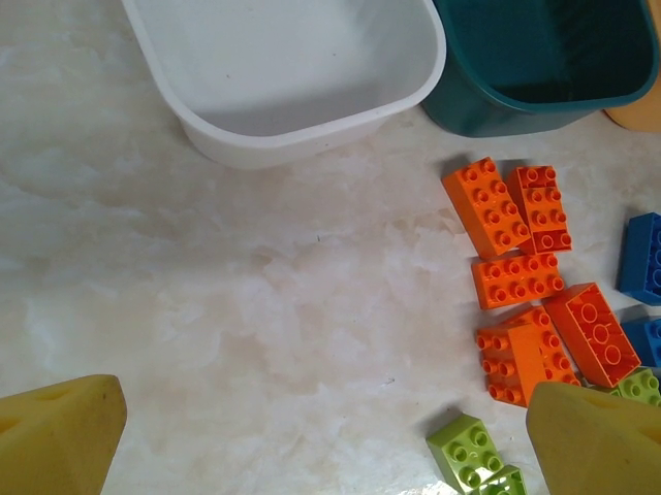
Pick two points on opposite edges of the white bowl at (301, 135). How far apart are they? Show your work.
True size ≈ 14.5 cm
Opposite edges: (156, 84), (435, 84)
Size in pixels = 435 - 156 = 279 px
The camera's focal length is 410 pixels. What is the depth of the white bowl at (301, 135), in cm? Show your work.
Distance from the camera = focal length × true size / size in pixels = 410 × 14.5 / 279 = 21.3 cm
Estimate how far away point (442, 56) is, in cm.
22.9
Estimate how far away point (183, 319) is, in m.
0.232
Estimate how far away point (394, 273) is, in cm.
26.9
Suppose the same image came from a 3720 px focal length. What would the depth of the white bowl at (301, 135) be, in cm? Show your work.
Distance from the camera = focal length × true size / size in pixels = 3720 × 14.5 / 279 = 193.3 cm
